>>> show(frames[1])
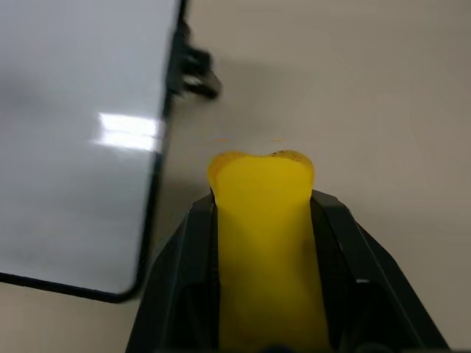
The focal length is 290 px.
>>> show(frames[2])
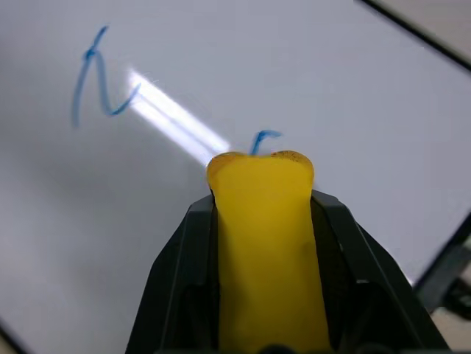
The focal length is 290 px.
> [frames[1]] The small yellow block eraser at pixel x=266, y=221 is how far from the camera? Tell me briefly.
That's 8.3 cm.
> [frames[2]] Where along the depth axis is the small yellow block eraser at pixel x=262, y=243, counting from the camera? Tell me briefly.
The small yellow block eraser at pixel x=262, y=243 sits about 8.0 cm away.
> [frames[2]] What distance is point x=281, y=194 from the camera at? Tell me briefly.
8.8 cm.
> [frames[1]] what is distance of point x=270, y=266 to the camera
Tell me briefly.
Its depth is about 7.8 cm.
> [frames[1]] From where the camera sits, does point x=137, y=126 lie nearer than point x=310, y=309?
Nope.
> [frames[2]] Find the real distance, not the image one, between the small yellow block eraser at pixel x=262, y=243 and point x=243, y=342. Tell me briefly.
The distance is about 2.5 cm.
